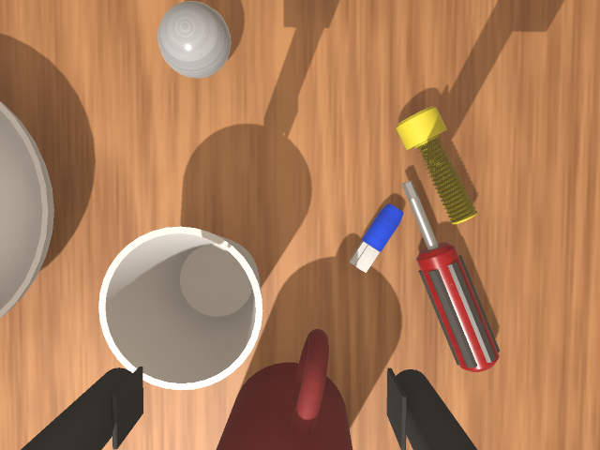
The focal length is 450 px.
The straight-line distance between the mug near 277,401 and the surface at 382,311 is 3.5 inches.
The estimated depth of the plug near 377,237 from the camera is 10.3 inches.
The estimated depth of the screwdriver near 453,296 from the camera is 9.9 inches.
Along the depth axis, the cup near 181,307 lies beyond the mug near 277,401 by 1.6 inches.
The z-distance from the camera to the ball near 194,39 is 9.2 inches.
The distance from the camera to the surface at 597,258 is 10.7 inches.
